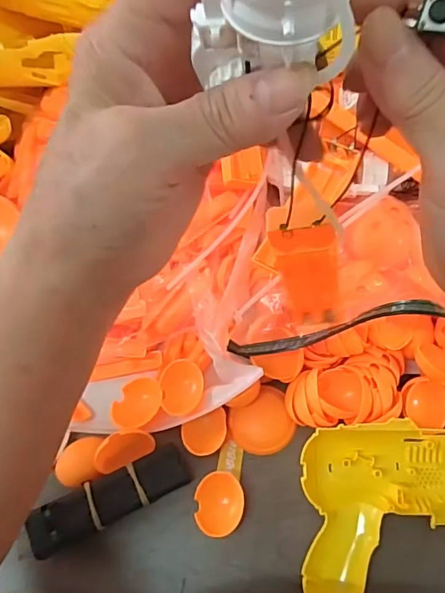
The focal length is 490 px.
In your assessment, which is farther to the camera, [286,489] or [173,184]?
[286,489]

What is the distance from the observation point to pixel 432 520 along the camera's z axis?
1.059 feet

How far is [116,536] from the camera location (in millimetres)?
362

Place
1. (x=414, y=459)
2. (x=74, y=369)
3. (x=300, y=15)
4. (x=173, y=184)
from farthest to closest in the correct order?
(x=414, y=459) > (x=74, y=369) > (x=173, y=184) > (x=300, y=15)

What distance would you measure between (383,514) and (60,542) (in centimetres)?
22.4

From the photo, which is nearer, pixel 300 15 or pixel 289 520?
pixel 300 15

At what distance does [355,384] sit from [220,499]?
13.1 cm

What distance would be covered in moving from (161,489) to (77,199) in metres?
0.263

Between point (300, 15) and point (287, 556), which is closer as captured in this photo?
point (300, 15)

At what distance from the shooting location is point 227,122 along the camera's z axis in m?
0.148

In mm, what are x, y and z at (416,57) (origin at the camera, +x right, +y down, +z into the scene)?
(59, -72, 144)

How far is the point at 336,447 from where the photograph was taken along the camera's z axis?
1.196 ft

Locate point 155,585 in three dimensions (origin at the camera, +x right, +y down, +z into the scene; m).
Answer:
(-0.046, 0.204, 0.343)

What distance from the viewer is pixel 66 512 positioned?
0.343 m

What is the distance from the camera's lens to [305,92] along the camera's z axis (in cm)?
14.4

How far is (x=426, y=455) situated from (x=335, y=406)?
0.080 m

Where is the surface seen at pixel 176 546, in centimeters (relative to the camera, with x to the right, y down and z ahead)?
(-3.2, 18.2, 35.2)

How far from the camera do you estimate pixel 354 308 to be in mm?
327

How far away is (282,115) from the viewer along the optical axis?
14.7 centimetres

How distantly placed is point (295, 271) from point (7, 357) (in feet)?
0.499

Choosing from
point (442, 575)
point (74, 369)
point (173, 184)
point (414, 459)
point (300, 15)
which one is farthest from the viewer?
point (414, 459)

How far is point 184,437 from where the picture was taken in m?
0.370
